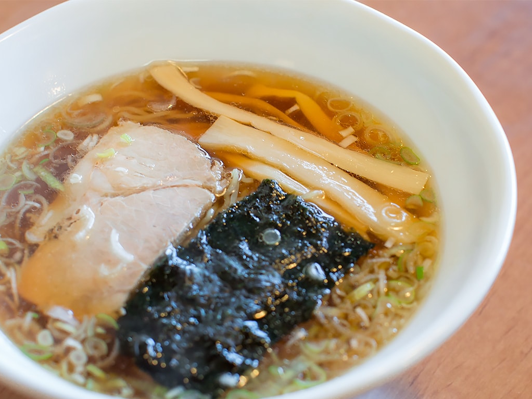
What's the overall length of the bamboo shoot strip @ (x=295, y=135)? In millimetres, please. Return JSON.
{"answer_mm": 114}
Tell me the distance from the viewpoint to the sliced chashu pork. In millimetres, please. Return JSON.
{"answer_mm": 257}
